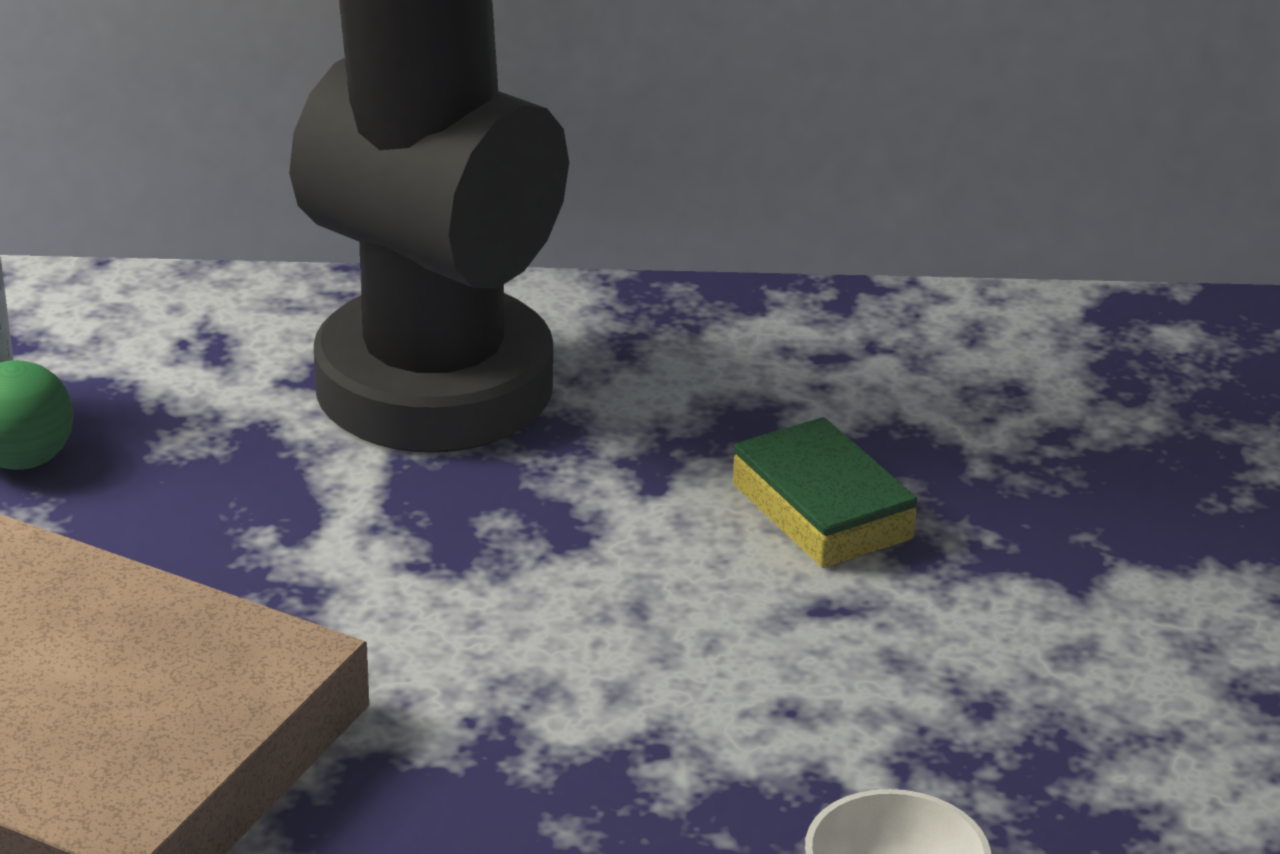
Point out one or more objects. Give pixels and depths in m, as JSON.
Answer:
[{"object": "sponge", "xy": [824, 492], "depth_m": 1.388}]

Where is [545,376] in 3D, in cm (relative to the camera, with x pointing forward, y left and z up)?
(147.9, 5.1, 2.7)

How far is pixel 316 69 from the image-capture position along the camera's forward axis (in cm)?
155.8

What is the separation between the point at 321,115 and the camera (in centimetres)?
141.2

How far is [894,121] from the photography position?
5.161ft

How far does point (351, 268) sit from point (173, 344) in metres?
0.13

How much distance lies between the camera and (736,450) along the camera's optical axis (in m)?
1.42

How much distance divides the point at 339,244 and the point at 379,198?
229 millimetres

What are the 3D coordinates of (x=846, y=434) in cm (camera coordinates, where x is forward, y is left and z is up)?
(148.2, -11.1, -0.4)

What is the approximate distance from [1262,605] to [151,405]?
0.60 metres

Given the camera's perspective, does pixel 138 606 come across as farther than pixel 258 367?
No

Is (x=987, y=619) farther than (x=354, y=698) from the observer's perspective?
Yes

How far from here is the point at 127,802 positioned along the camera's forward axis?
3.802 feet

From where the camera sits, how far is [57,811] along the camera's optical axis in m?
1.15

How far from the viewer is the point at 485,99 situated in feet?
4.56

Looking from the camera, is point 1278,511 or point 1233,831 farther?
point 1278,511

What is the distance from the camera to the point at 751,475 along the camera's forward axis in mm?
1415

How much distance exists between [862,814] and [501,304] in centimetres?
40.0
